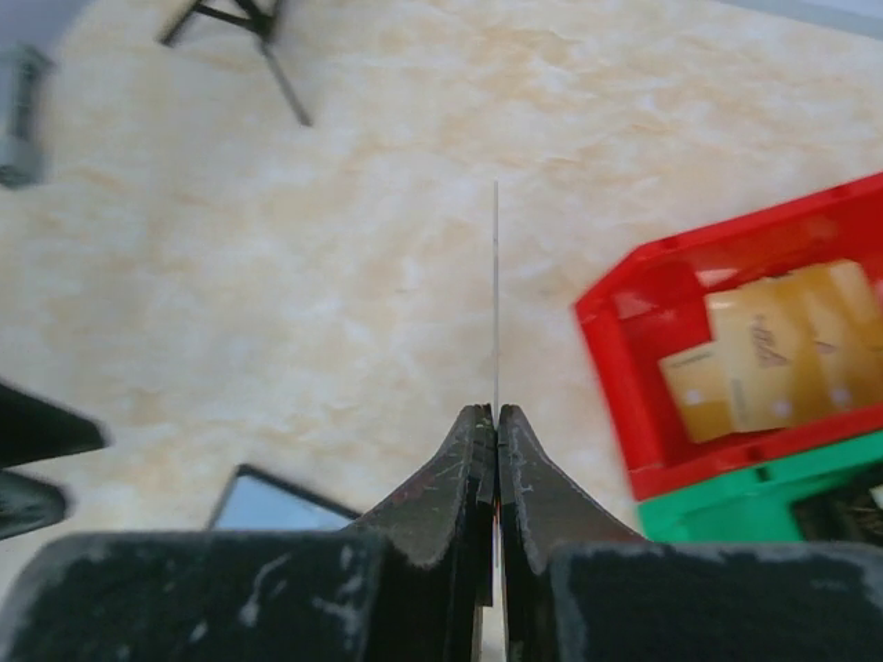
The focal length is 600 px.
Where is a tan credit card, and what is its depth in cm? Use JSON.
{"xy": [691, 368], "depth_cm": 35.3}
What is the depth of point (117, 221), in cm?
48.2
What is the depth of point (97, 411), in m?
0.429
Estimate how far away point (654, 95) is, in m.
0.429
